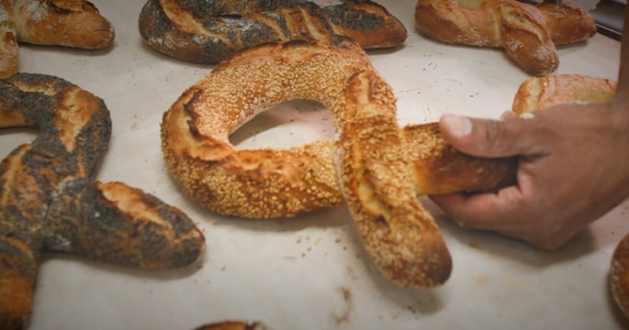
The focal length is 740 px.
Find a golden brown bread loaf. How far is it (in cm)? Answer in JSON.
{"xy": [321, 164], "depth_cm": 57.5}
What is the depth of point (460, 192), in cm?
56.3
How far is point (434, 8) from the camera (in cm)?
82.5
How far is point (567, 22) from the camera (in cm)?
82.6
